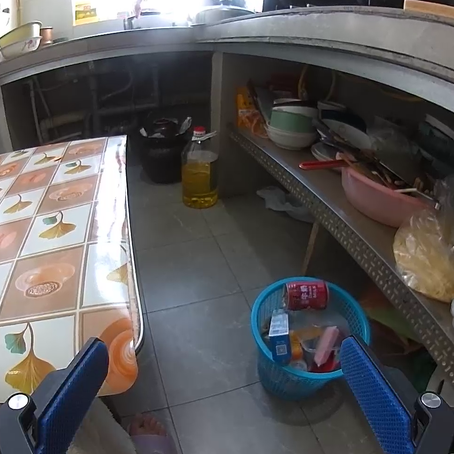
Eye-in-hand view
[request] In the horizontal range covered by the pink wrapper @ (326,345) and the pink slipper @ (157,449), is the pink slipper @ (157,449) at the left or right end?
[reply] left
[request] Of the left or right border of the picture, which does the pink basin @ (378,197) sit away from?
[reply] left
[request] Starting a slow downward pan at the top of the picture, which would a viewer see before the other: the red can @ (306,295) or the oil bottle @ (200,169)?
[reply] the oil bottle
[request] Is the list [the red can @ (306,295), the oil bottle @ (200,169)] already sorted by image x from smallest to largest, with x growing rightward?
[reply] no
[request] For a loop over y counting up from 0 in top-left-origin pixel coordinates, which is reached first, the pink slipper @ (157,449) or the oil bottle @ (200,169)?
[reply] the oil bottle
